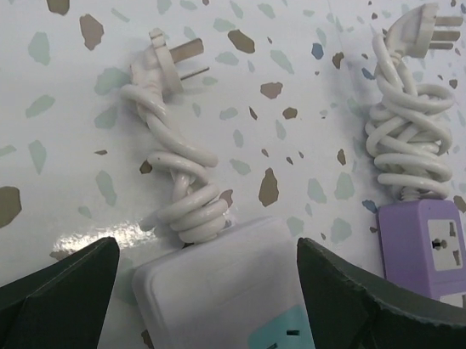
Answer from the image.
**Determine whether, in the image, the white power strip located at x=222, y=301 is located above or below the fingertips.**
In the image, the white power strip located at x=222, y=301 is below the fingertips.

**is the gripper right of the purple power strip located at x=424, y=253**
No

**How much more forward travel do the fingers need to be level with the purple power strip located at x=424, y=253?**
Estimated 1.2 inches.

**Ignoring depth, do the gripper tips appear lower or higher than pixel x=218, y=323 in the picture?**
In the picture, the gripper tips appear higher than pixel x=218, y=323.

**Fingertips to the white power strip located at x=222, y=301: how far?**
It's 1.0 inches.

